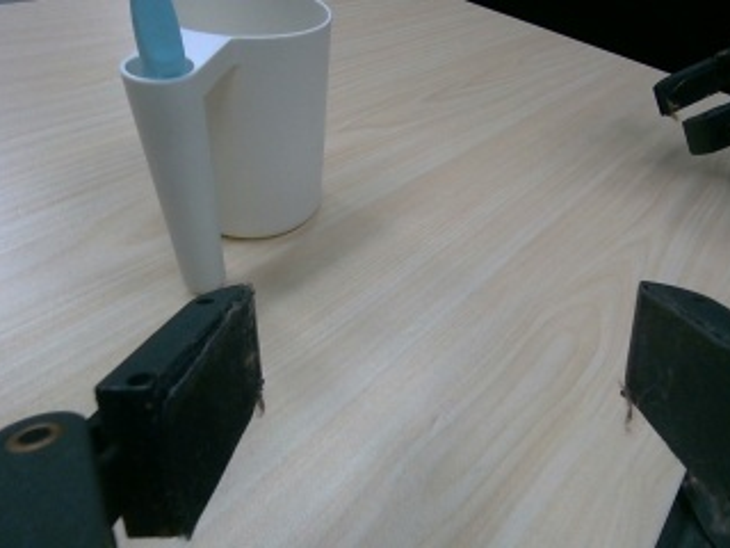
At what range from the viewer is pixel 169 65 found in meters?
0.148

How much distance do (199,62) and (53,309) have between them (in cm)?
11.9

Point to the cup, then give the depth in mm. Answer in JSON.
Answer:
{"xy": [268, 117], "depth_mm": 203}

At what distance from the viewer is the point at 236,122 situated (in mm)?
199

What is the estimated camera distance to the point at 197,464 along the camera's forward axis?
7.5 cm

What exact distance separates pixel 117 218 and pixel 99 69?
0.185 meters

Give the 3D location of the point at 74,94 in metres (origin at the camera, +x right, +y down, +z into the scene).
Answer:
(-0.191, -0.118, 0.342)

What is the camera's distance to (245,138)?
20.6 cm

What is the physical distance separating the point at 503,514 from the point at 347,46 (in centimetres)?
41.3

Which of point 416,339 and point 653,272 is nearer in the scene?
point 416,339

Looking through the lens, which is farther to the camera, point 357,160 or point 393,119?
point 393,119

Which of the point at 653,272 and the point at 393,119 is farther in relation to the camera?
the point at 393,119

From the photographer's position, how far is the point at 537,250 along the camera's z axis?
0.261 meters

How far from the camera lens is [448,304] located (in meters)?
0.226

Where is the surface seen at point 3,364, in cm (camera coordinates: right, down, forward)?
(-12.9, 3.2, 18.8)

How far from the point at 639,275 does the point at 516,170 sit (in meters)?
0.108

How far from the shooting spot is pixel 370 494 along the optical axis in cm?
16.1

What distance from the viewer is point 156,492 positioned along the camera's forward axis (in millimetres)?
69
